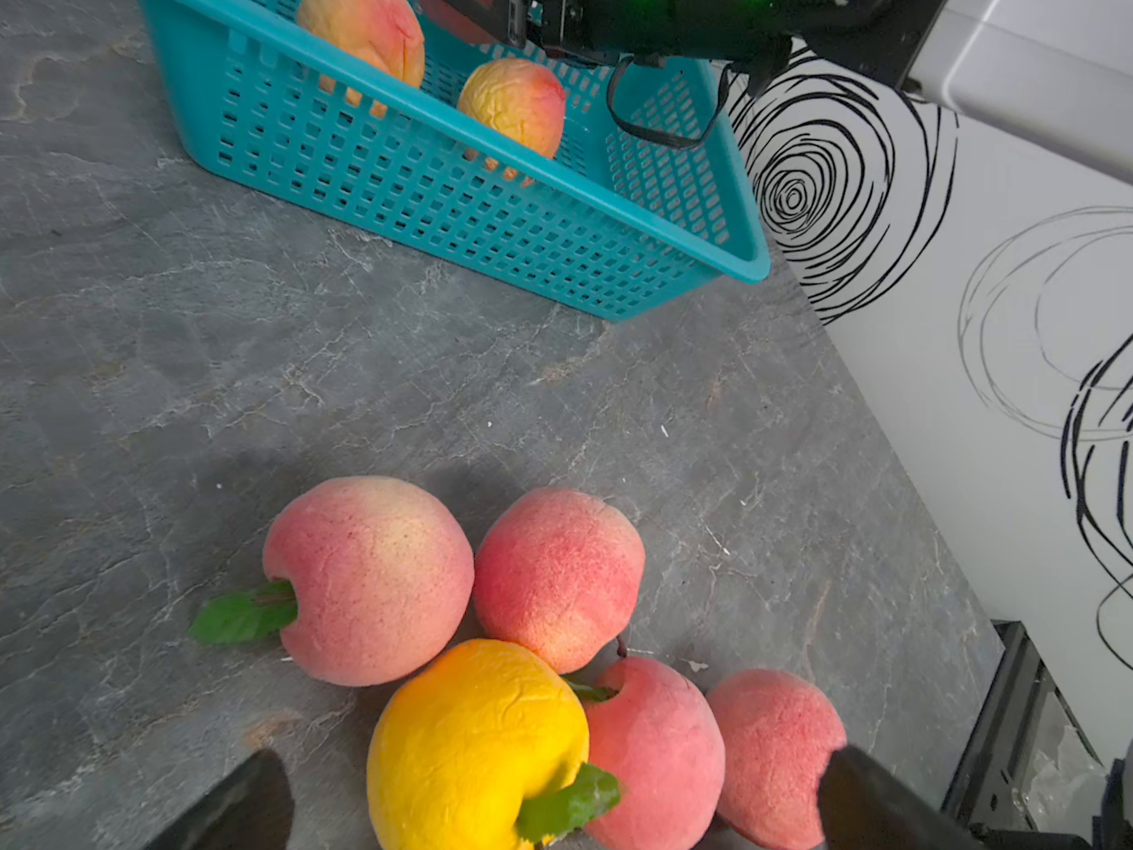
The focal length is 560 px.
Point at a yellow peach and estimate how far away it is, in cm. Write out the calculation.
Pixel: (477, 763)
Opposite edges: (380, 717), (524, 799)
Size in the image = sqrt((524 - 380)**2 + (799 - 717)**2) = 166 px
Actual size ~ 5.5 cm
Distance from the camera = focal length * actual size / size in the image = 560 * 5.5 / 166 = 18.6 cm
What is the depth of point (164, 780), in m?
0.188
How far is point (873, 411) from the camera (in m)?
0.671
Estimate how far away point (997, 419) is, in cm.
58.5
